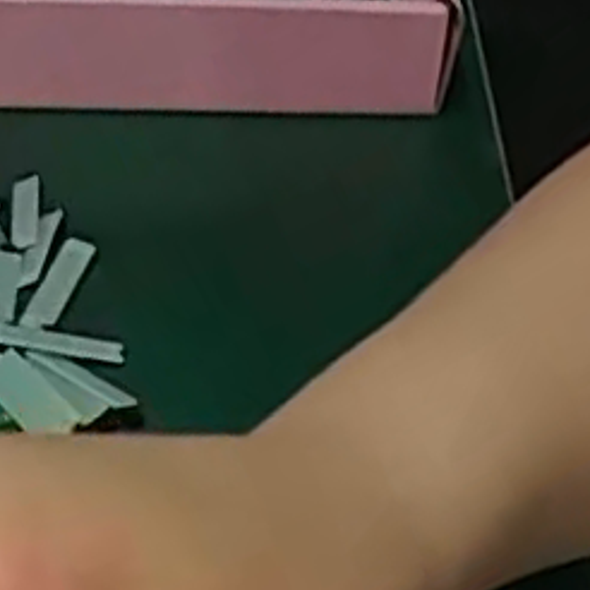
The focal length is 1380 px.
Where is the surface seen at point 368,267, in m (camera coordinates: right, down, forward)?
(0.027, -0.010, 0.509)

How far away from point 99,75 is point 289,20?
63 mm

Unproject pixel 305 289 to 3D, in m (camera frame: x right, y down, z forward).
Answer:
(0.004, -0.002, 0.511)

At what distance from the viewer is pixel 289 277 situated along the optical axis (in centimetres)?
50.8

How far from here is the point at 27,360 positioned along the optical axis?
0.345m

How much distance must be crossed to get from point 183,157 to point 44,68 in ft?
0.187

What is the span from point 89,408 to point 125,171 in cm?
15.0

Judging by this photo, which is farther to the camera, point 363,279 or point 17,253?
point 363,279

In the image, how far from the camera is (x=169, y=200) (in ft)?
1.562

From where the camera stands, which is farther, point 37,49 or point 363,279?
point 363,279

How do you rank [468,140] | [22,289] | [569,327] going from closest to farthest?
1. [569,327]
2. [22,289]
3. [468,140]

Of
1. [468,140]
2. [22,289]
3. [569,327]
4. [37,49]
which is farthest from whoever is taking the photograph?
[468,140]

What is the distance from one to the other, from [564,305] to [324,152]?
0.699ft

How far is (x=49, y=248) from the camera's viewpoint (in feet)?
1.264

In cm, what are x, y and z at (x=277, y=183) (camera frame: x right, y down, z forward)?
(-0.6, -3.8, 48.2)

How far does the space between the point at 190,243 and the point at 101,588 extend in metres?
0.332

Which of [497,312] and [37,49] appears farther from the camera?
[37,49]

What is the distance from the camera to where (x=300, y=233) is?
49.7 cm

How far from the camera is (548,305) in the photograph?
27.1 centimetres

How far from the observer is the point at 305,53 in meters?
0.450

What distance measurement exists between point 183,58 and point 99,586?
0.303m

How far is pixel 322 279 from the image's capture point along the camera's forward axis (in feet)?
1.671

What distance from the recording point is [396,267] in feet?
1.682
